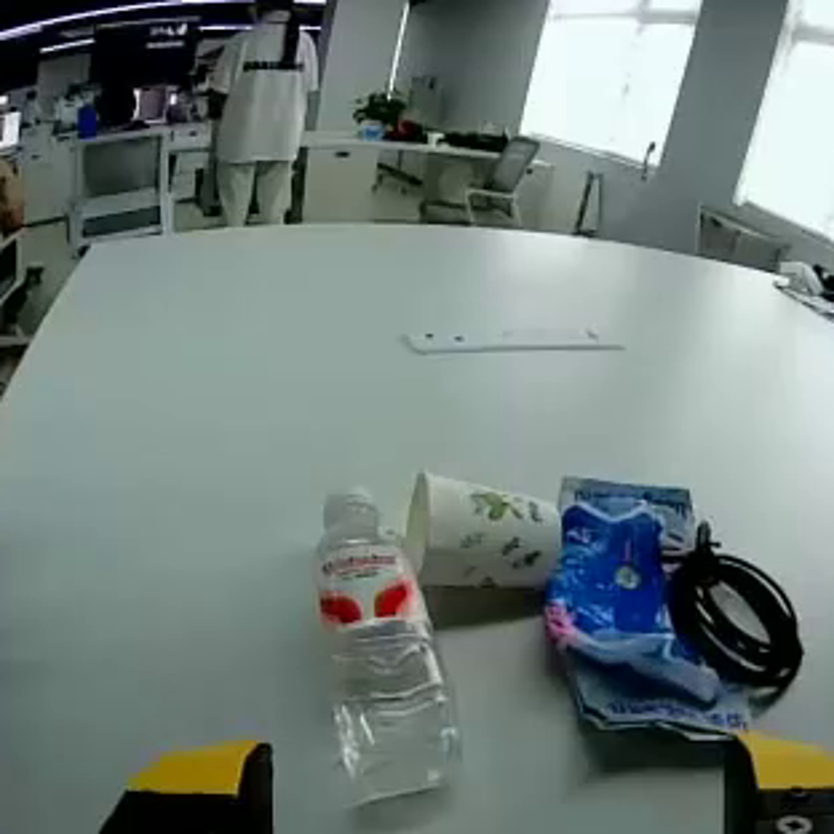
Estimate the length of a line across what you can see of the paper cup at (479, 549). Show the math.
Actual size ≈ 5.5 cm
Edges: (472, 587), (492, 490)
Size in pixels = √((492 − 472)² + (587 − 490)²) = 99 px
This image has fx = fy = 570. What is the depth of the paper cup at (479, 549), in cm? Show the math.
Depth = focal length × actual size / size in pixels = 570 × 5.5 / 99 = 31.7 cm
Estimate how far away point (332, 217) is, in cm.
283.5
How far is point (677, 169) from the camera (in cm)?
284.8
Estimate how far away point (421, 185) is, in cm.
353.1
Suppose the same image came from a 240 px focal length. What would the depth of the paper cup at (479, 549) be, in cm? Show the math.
Depth = focal length × actual size / size in pixels = 240 × 5.5 / 99 = 13.3 cm
